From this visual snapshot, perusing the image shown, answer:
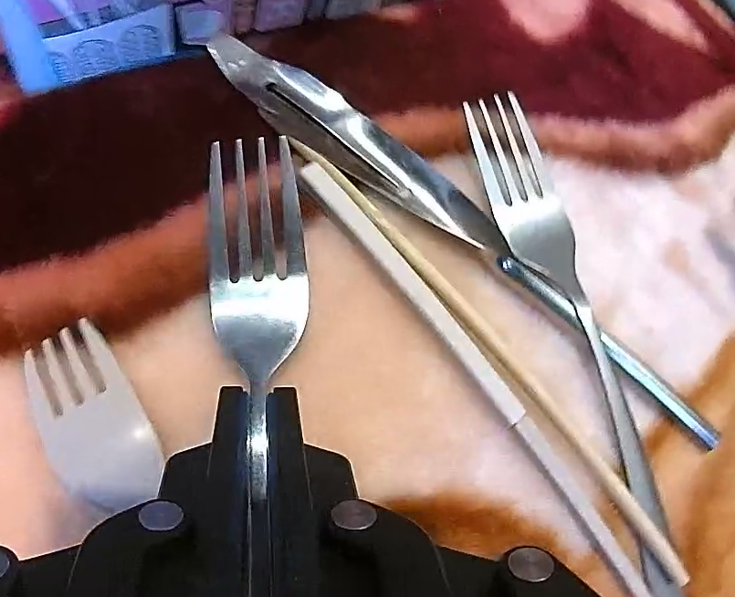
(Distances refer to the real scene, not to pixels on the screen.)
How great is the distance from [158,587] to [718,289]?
19.4cm

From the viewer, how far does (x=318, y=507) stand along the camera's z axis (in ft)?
0.285

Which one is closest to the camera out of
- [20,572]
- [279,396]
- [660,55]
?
[20,572]

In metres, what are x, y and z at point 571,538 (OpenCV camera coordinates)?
(0.055, 0.062, 0.131)

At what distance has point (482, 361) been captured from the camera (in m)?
0.140

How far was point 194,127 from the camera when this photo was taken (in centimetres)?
16.0

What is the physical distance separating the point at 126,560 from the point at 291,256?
88 millimetres

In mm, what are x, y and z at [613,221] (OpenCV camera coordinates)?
(84, -24, 177)

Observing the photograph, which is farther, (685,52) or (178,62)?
(685,52)

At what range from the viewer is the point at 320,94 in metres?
0.165

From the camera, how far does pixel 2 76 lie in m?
0.171

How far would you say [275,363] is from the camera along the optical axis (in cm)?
12.9

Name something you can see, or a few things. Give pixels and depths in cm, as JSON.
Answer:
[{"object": "steel fork", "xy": [257, 265], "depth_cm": 14.1}]

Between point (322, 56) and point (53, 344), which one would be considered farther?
point (322, 56)

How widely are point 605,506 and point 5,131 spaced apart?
0.689ft

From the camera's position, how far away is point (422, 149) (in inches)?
6.81

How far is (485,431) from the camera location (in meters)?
0.139

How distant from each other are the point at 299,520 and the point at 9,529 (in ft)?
0.254
